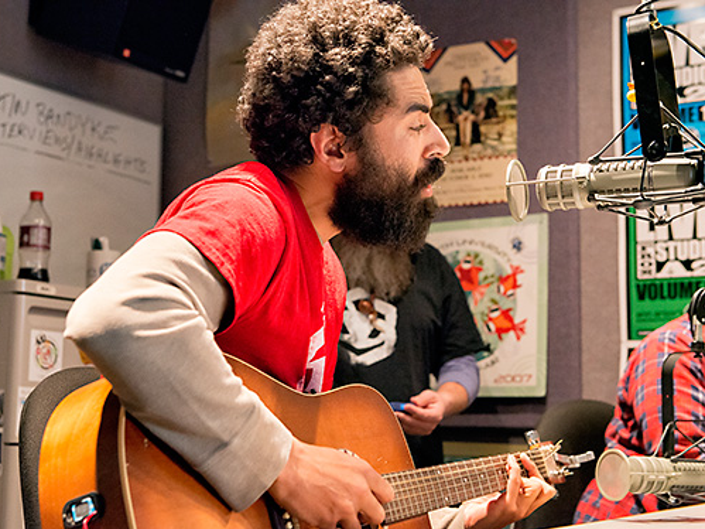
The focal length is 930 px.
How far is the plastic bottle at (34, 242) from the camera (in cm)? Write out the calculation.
Opposite edges: (36, 190), (33, 280)
Physical span ≈ 31.9 cm
Span in pixels = √((36 − 33)² + (280 − 190)²) = 90 px
Distance from the camera = focal length × physical span ÷ span in pixels = 930 × 31.9 ÷ 90 = 329.6 cm
